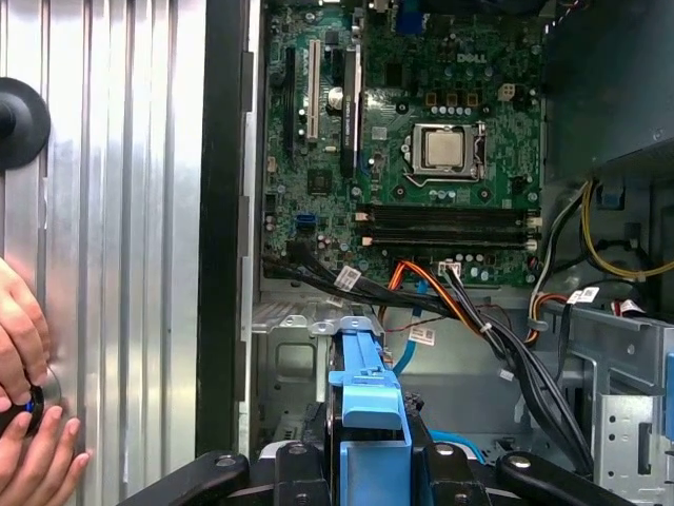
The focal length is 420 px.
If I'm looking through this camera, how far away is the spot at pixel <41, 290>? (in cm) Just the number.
39.0
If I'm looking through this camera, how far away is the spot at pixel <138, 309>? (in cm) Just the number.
38.9
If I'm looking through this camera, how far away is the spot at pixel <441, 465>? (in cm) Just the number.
10.4
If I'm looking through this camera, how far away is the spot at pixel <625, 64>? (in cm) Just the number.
27.3
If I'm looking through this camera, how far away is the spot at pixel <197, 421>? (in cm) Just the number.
21.2
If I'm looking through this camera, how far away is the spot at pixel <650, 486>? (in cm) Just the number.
22.5
